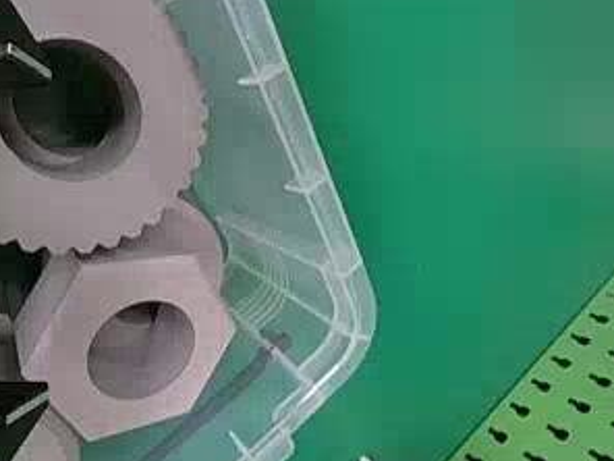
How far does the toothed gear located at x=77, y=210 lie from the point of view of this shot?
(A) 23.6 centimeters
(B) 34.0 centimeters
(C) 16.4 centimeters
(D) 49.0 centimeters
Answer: (C) 16.4 centimeters
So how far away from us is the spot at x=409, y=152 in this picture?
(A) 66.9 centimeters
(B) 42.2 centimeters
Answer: (B) 42.2 centimeters
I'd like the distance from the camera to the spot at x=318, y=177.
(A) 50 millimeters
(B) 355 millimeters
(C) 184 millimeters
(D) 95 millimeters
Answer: (C) 184 millimeters
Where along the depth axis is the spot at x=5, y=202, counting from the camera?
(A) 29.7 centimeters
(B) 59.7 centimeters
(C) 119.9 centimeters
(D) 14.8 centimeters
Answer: (D) 14.8 centimeters
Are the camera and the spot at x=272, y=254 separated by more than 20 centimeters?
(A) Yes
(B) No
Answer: (A) Yes
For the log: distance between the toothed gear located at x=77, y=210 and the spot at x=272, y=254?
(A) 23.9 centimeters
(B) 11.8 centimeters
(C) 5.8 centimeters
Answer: (B) 11.8 centimeters
